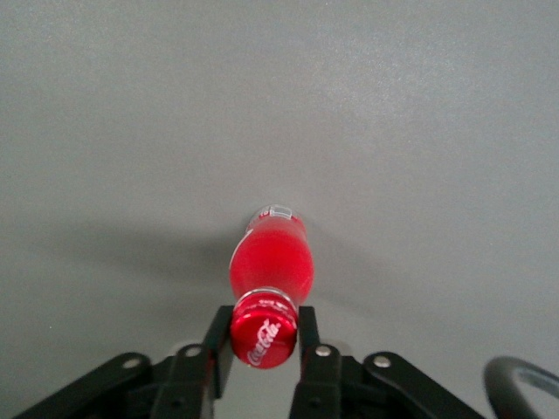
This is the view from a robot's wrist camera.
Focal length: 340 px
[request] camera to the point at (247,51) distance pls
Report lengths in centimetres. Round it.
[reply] about 28 centimetres
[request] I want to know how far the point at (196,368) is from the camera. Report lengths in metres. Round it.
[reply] about 0.10 metres
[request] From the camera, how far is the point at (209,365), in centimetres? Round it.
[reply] about 11 centimetres
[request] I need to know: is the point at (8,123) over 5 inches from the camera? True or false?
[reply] true
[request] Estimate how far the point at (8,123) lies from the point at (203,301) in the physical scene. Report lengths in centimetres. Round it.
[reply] about 23 centimetres
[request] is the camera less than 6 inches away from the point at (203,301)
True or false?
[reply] false
